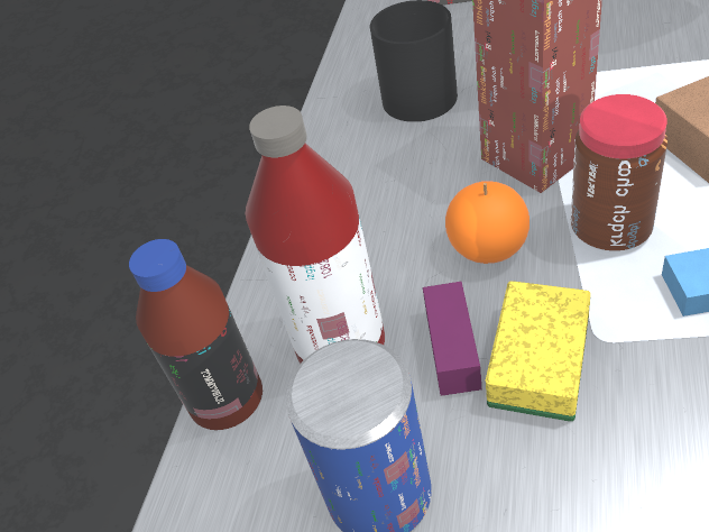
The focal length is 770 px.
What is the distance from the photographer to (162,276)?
439 mm

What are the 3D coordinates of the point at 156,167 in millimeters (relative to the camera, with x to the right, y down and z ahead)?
(-577, -286, 2234)

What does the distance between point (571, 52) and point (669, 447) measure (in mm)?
286

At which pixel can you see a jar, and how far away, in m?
(617,171), 0.520 m

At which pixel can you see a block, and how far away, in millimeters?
(699,282), 527 millimeters

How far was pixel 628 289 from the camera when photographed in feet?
1.83

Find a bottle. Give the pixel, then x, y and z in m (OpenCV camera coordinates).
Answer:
(310, 238), at (-0.026, -0.016, 0.445)

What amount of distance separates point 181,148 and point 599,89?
173.7 centimetres

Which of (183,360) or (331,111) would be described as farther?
(331,111)

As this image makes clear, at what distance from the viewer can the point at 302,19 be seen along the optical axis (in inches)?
105.51

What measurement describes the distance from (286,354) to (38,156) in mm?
2061

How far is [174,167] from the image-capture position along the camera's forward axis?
2.22 m

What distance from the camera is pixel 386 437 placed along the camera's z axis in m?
0.38

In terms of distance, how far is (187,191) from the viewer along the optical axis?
213.7cm

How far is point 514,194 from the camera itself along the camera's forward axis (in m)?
0.57

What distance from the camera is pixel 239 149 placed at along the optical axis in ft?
7.31

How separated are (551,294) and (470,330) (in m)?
0.06

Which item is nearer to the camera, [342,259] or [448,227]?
[342,259]

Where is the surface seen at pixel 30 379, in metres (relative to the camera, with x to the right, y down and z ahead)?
(-0.740, 0.260, 1.770)
